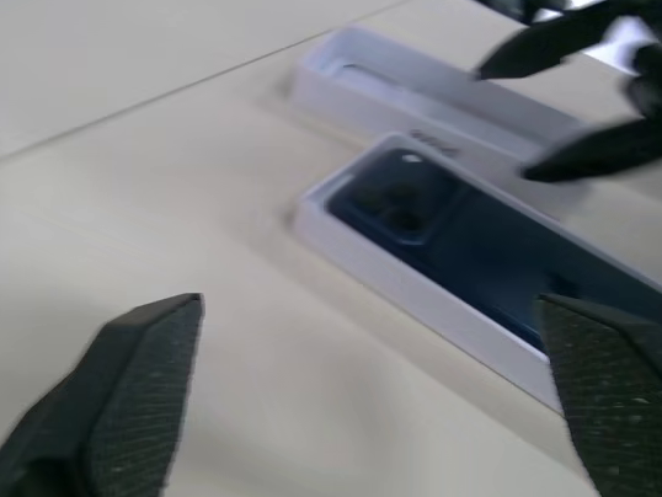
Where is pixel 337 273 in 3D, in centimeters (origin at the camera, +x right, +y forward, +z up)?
(0.3, 21.2, -1.1)

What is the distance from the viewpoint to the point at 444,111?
34.3 cm

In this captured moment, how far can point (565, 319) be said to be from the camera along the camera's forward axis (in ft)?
0.296

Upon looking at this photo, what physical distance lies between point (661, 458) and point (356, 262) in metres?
0.144

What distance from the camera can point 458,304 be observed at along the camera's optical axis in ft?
0.599

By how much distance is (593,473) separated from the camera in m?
0.078

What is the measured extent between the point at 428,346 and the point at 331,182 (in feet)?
0.267

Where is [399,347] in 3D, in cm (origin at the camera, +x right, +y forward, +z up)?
(2.7, 19.0, -3.9)

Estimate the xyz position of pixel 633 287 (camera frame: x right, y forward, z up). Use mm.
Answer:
(134, 215, -17)

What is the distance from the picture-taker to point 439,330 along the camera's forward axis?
19.5 centimetres

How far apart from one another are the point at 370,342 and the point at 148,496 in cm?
12.7

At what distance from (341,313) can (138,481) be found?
13.4 cm

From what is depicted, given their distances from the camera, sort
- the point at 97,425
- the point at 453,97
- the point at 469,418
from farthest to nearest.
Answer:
the point at 453,97
the point at 469,418
the point at 97,425

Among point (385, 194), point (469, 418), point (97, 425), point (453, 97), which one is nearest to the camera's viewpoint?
point (97, 425)

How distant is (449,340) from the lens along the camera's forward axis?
19.5cm

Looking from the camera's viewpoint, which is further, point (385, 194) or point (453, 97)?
point (453, 97)

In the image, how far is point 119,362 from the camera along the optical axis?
2.58 inches

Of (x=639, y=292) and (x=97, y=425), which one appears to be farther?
(x=639, y=292)

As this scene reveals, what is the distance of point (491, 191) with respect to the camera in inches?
9.63

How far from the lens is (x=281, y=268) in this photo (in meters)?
0.205

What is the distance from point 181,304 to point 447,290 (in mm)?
119

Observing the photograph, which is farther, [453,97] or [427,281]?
[453,97]

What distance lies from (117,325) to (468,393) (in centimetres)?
14.2
